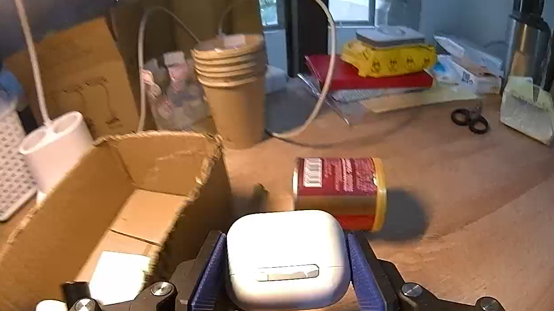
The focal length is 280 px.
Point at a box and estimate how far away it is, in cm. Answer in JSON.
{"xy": [79, 210], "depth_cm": 18.3}
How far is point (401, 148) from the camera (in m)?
0.290
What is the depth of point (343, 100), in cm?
37.1
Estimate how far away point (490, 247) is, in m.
0.179
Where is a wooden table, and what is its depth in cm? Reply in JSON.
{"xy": [490, 273], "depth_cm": 16.0}
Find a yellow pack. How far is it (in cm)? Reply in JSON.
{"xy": [379, 68], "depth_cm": 34.8}
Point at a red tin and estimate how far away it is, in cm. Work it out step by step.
Location: (338, 193)
Edge pixels: (293, 194), (386, 194)
Apparent span = 386 − 293 = 93 px
Actual span ≈ 6.2 cm
Distance = focal length × actual span ÷ apparent span = 280 × 6.2 ÷ 93 = 18.7 cm
